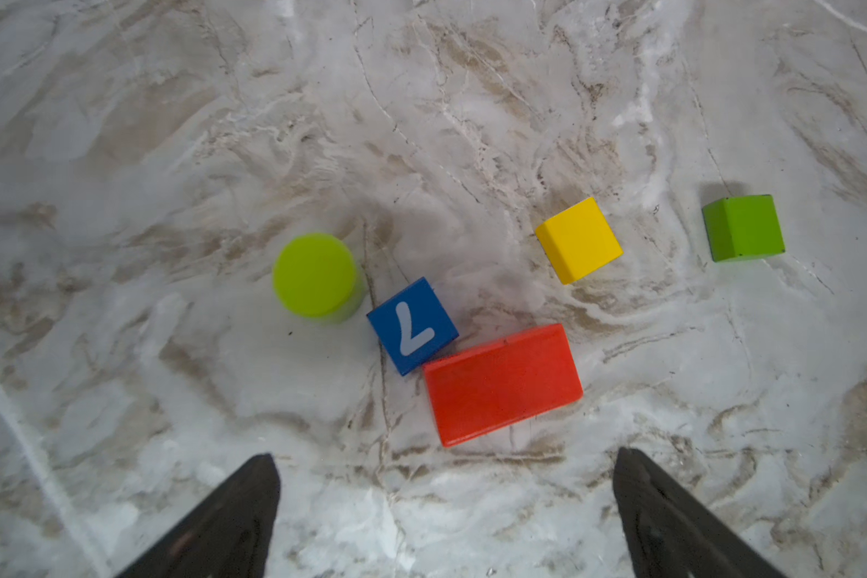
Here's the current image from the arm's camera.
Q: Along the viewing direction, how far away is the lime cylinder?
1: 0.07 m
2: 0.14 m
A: 2
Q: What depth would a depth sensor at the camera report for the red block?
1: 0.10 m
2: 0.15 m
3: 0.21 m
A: 2
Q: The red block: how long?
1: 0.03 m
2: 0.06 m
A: 2
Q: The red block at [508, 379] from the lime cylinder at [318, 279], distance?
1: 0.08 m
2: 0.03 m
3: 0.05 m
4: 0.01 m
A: 1
